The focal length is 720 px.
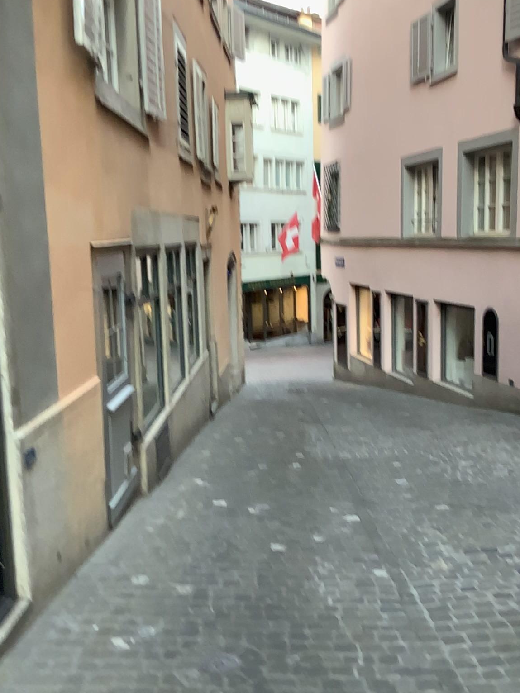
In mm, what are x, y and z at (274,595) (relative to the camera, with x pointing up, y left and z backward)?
(-1352, -77, -3926)

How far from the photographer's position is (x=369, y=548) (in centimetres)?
465

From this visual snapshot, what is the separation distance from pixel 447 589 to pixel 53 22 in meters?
3.87

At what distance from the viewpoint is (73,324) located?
4.33m

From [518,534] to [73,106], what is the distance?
155 inches

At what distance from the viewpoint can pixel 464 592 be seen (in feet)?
12.8

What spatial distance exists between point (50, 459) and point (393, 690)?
2103 mm

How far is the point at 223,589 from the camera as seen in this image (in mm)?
4012

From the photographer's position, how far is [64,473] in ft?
13.5

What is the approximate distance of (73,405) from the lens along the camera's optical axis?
4301 mm

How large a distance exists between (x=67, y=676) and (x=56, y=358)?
1.68 meters

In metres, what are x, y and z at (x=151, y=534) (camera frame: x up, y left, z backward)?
(-1.28, 0.73, -4.92)

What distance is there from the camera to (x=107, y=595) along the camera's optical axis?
391 cm

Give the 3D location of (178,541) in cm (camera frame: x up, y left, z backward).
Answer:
(-129, 53, -478)

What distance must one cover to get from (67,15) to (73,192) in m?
1.04

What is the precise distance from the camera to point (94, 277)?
16.0ft

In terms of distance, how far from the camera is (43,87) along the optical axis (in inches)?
153
